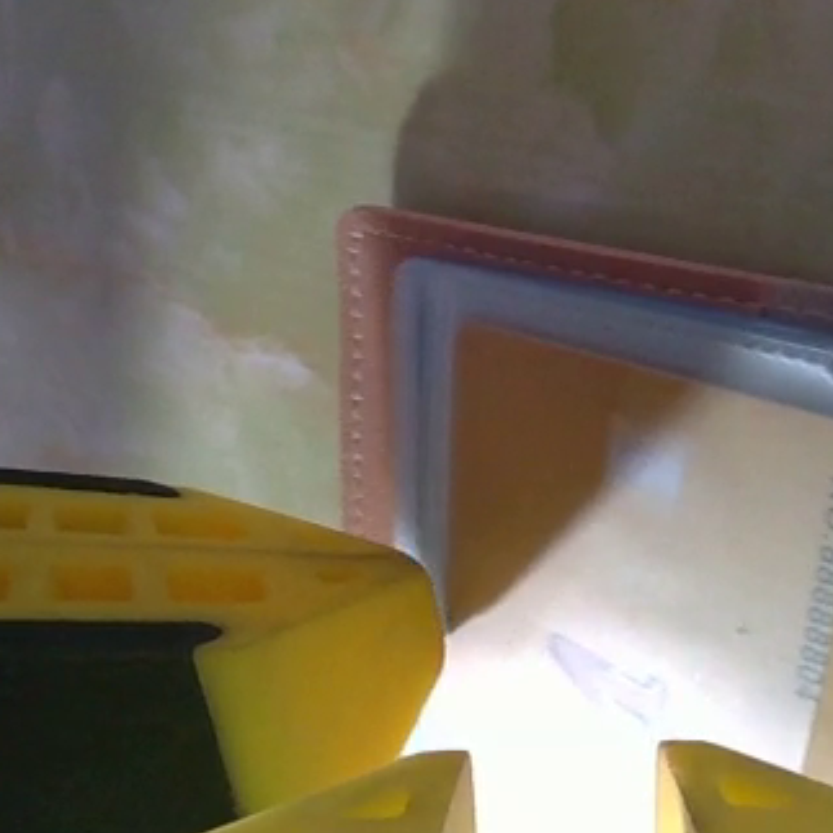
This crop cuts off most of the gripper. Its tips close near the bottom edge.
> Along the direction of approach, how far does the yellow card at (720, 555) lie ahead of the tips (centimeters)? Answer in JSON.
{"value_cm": 1.7}
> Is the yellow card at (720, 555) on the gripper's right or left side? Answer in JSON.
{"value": "right"}
